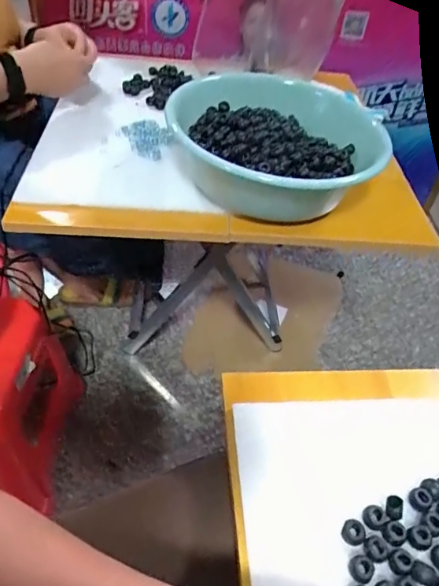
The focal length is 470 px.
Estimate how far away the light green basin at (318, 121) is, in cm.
68.3
